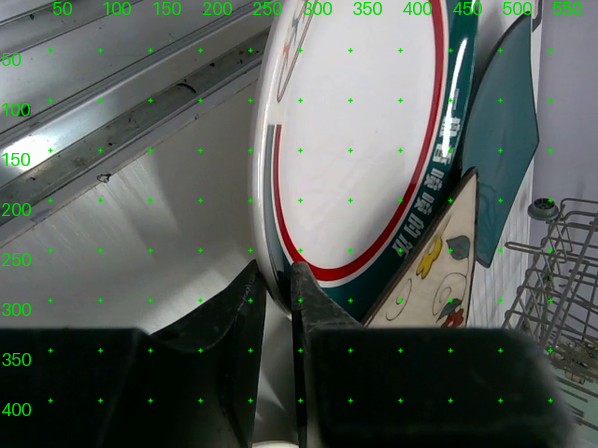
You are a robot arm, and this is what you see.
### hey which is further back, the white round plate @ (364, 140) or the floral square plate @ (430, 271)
The floral square plate

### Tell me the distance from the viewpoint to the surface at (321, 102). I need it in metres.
0.159 m

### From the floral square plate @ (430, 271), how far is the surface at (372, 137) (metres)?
0.124 m

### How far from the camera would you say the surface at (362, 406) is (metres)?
0.030 m

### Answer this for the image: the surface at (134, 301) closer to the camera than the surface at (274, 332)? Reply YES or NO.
YES

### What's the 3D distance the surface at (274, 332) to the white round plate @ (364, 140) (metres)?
0.110 m

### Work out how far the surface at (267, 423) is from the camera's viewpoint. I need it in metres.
0.198 m

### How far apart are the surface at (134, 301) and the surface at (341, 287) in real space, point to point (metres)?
0.103 m

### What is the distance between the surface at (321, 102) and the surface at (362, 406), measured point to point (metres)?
0.147 m

